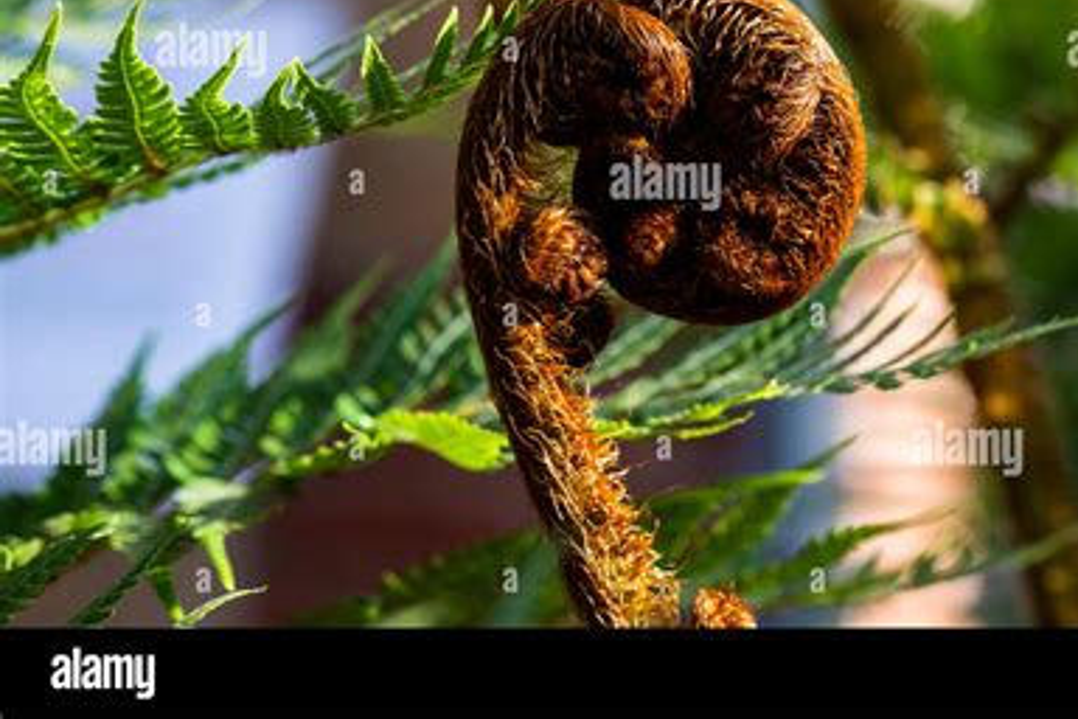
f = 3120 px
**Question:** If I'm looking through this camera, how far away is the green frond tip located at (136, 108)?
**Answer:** 57.1 centimetres

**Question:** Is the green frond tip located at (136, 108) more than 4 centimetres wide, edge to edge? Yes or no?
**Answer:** No

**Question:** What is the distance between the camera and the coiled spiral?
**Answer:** 54.1 centimetres

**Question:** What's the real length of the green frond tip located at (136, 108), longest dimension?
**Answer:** 3.1 centimetres

